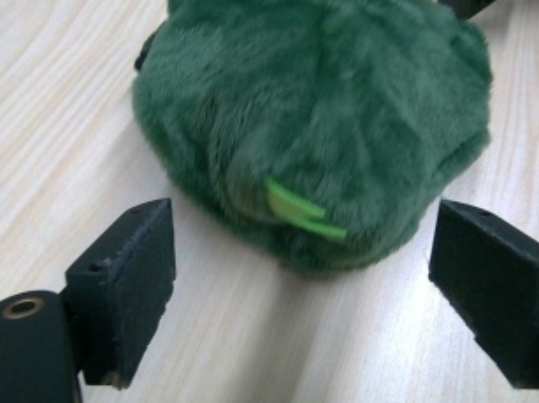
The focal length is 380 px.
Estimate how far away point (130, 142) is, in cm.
19.4
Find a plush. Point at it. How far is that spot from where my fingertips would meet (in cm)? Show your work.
Where the fingertips would meet: pixel (303, 225), depth ≈ 11.4 cm
Plush: pixel (311, 113), depth ≈ 13.1 cm
Forward = object depth − fingertip depth = 13.1 − 11.4 = 1.7 cm
Right of the fingertips ≈ 0.5 cm
Down from the fingertips ≈ -3.7 cm
Straight-line distance = √(forward² + right² + down²) = √(1.7² + 0.5² + (-3.7)²) = 4.1 cm
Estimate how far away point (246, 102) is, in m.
0.133
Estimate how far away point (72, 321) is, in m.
0.068
